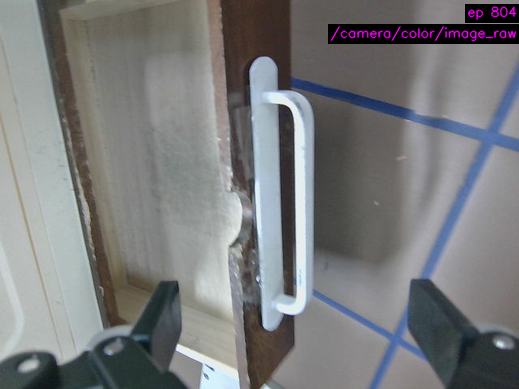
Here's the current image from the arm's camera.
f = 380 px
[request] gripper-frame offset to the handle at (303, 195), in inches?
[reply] right by 0.4 inches, up by 0.8 inches, forward by 3.4 inches
